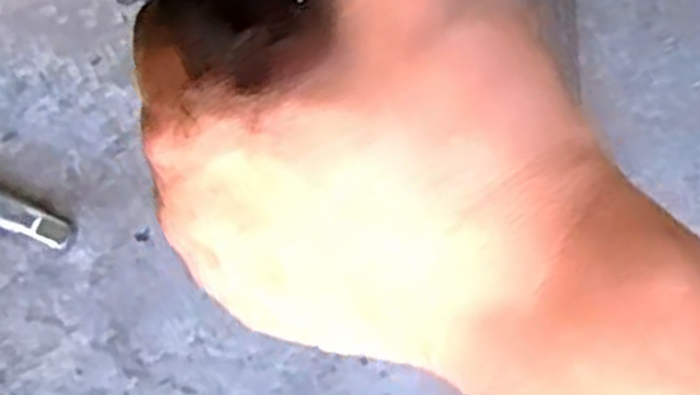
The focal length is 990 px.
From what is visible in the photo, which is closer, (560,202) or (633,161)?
(560,202)

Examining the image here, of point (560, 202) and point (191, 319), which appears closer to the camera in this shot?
point (560, 202)

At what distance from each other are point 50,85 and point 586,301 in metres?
0.355

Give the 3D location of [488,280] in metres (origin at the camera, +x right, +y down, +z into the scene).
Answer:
(0.026, 0.016, 0.191)

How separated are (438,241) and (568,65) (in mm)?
302

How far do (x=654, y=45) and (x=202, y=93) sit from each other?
1.108 ft

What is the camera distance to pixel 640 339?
0.178m

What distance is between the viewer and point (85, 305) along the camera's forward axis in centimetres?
45.7

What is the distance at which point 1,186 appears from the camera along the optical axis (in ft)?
1.508

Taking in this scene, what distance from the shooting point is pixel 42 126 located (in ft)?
1.545

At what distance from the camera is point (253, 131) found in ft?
0.622

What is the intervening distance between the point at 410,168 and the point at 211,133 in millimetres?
40

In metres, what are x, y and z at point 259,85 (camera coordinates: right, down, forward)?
(-0.018, -0.022, 0.190)

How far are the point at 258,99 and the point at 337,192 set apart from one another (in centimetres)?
2.3

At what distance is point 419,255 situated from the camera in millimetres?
193

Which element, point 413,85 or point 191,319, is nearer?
point 413,85

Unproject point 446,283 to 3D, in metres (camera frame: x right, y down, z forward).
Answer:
(0.019, 0.017, 0.194)

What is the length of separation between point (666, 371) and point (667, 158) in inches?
12.08

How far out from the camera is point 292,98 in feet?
0.614

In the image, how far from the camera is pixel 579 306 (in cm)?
18.2

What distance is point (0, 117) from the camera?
0.471 metres
